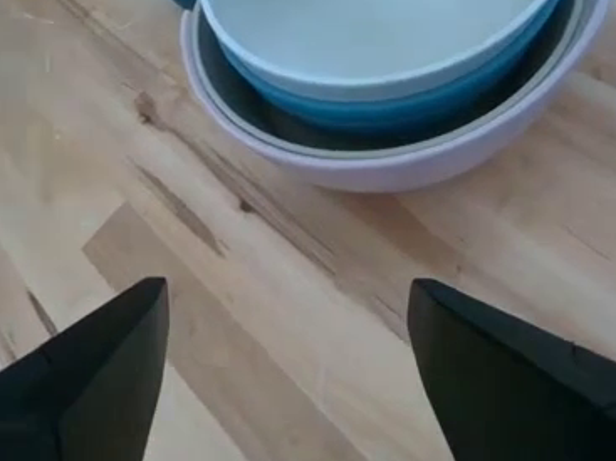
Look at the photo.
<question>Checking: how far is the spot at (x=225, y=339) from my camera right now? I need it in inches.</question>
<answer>12.0 in</answer>
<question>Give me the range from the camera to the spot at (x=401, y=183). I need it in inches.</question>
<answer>9.3 in</answer>
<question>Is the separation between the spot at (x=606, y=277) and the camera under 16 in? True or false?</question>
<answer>true</answer>
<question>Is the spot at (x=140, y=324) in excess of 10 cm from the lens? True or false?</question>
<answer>false</answer>
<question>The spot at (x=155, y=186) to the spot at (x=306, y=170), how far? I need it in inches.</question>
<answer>6.1 in</answer>
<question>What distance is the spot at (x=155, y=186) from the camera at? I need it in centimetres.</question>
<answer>35.0 cm</answer>
